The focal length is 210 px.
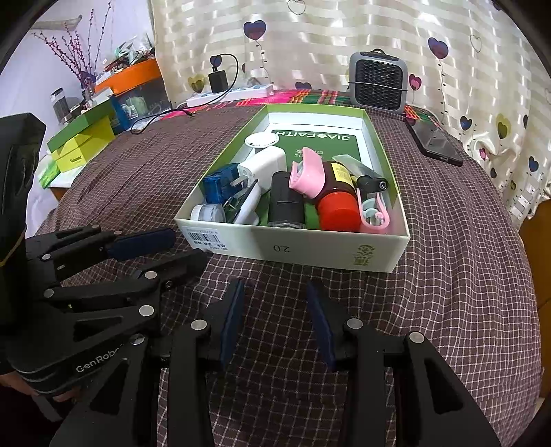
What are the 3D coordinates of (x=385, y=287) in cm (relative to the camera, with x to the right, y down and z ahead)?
(7.1, 3.6, 11.8)

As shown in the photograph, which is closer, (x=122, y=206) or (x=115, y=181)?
(x=122, y=206)

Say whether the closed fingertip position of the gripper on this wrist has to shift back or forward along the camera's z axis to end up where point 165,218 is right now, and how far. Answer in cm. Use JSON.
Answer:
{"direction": "forward", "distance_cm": 5.7}

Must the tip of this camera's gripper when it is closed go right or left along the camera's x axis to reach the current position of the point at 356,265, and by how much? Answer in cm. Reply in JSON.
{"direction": "right", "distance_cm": 5.0}

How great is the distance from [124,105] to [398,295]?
0.853 metres

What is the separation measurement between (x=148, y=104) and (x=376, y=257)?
0.780m

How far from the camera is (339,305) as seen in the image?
8.8cm

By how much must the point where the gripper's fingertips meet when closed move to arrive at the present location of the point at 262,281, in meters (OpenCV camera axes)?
(-0.009, -0.004, 0.003)

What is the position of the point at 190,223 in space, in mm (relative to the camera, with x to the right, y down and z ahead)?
(-54, -4, 129)

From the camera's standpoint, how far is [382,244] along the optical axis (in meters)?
0.104

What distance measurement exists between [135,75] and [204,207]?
65.7 cm

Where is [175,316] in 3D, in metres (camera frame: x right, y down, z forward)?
(-0.065, 0.057, 0.121)

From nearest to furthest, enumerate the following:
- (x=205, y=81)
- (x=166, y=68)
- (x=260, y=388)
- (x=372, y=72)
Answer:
(x=260, y=388), (x=372, y=72), (x=166, y=68), (x=205, y=81)

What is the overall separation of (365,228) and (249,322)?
9.2 cm

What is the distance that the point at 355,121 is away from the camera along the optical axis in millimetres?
263

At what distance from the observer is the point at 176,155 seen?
0.277 m

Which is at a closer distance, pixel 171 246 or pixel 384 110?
pixel 171 246

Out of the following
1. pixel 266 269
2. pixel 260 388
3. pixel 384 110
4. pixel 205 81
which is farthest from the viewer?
pixel 205 81

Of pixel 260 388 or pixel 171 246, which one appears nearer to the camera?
pixel 260 388

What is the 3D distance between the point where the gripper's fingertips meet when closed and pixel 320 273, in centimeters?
3.0

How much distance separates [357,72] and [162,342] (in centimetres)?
46.9

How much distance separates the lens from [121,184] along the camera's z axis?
0.252 metres

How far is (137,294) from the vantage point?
0.275ft

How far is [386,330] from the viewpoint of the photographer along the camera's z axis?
0.100m

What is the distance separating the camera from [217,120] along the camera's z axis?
0.364 metres

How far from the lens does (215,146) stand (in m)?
0.279

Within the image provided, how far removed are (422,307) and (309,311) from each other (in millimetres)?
75
